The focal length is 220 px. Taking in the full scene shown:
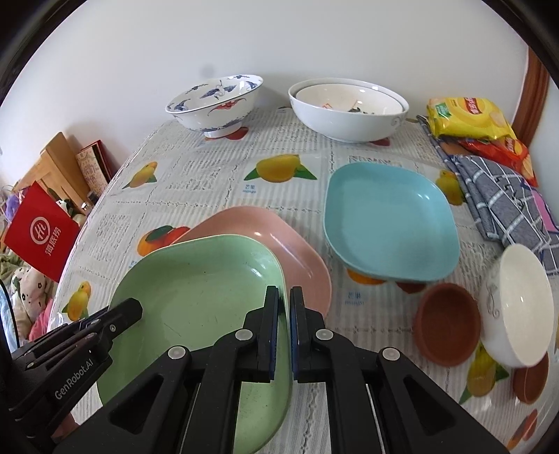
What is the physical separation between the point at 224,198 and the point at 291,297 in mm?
184

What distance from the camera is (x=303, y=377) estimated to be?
0.063 metres

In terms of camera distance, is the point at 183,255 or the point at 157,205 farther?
the point at 157,205

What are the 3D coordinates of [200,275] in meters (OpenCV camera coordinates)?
(-0.064, 0.028, 0.154)

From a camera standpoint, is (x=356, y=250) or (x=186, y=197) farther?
(x=186, y=197)

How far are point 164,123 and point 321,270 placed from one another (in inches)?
20.83

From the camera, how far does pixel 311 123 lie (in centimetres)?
27.6

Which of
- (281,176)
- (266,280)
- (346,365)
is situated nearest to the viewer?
(346,365)

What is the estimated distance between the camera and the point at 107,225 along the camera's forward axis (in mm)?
255

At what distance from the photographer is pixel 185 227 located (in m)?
0.236

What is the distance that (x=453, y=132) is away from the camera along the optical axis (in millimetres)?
259

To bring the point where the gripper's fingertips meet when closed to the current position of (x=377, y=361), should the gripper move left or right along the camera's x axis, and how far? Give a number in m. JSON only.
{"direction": "right", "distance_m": 0.032}

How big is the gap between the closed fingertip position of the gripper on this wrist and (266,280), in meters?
0.018

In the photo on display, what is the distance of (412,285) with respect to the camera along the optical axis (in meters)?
0.175

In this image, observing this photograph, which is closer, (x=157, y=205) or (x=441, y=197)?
(x=441, y=197)

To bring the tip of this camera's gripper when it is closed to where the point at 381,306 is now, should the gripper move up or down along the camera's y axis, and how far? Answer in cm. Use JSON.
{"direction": "down", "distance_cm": 2.3}

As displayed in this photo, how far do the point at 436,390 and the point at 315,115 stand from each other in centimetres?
30.1

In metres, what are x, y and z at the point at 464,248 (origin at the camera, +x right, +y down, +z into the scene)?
(0.209, 0.011, 0.185)

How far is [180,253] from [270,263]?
77mm

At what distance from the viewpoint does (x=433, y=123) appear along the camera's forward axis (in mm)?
272

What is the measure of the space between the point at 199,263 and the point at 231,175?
155mm

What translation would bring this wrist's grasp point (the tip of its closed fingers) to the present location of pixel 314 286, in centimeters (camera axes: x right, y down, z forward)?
(2.3, 0.2, 3.7)

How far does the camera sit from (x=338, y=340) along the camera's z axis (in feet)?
0.234

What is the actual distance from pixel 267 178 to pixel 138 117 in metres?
0.495

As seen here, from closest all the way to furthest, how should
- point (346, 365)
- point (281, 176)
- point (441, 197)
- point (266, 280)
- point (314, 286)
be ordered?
1. point (346, 365)
2. point (266, 280)
3. point (314, 286)
4. point (441, 197)
5. point (281, 176)

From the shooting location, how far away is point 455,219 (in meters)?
0.206

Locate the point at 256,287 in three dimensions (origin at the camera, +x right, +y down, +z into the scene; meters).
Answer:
(-0.018, 0.032, 0.140)
